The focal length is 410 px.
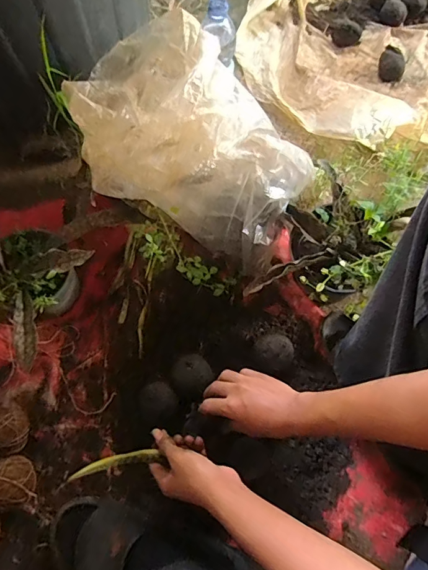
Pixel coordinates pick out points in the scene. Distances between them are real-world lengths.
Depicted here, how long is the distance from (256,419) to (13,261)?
0.432m

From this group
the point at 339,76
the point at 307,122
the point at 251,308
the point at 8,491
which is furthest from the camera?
the point at 339,76

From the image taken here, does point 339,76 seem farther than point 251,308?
Yes

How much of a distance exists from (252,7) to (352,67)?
0.282m

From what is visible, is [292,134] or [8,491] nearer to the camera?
[8,491]

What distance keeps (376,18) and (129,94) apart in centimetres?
63.2

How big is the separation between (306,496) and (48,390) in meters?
0.422

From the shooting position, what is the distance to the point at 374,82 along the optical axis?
0.874 meters

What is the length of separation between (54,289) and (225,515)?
400mm

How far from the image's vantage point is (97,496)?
0.590 meters

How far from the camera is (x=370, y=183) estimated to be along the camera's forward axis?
0.551 meters

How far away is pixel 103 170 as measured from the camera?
1.800 ft

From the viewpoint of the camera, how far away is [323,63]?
881mm

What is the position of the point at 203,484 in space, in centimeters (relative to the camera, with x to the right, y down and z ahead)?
(-1.1, 21.2, 44.0)

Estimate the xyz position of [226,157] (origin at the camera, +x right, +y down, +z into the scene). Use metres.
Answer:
(0.016, -0.156, 0.506)

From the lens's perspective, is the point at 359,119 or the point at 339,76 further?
the point at 339,76

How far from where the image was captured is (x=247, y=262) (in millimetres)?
635

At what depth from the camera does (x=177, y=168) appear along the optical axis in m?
0.532

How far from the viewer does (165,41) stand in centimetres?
58.5

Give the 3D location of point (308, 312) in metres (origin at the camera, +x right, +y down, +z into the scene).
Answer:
(0.156, 0.046, 0.684)

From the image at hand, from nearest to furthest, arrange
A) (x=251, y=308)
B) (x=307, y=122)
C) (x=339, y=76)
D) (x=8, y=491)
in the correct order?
(x=8, y=491)
(x=251, y=308)
(x=307, y=122)
(x=339, y=76)

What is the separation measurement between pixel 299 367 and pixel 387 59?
0.651 metres

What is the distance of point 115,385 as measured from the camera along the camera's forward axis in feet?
2.162
